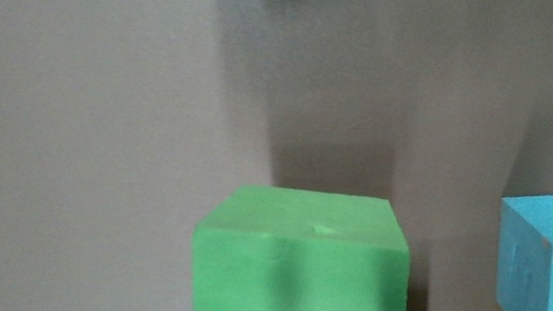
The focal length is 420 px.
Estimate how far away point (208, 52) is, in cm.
19.6
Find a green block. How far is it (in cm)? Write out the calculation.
Location: (300, 271)
Edge pixels: (194, 308), (405, 308)
Size in the image = 405 - 194 = 211 px
True size ≈ 5.9 cm
Depth = focal length · true size / size in the image = 420 · 5.9 / 211 = 11.7 cm
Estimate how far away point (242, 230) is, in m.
0.114
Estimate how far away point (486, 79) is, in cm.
20.1
